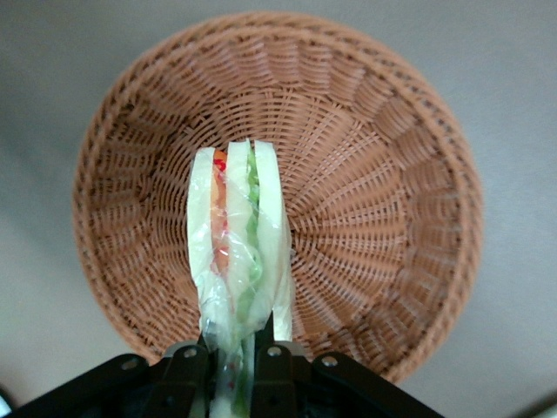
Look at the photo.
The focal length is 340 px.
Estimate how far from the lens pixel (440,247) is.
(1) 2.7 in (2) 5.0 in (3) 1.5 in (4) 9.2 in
4

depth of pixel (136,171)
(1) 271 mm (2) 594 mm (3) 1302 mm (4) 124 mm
1

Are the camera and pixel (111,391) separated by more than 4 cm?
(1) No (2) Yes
2

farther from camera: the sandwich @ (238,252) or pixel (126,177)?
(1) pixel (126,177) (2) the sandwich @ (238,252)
1

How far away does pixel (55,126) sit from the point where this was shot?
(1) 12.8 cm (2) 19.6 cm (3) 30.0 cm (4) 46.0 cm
3

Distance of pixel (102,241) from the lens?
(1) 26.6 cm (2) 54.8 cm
1

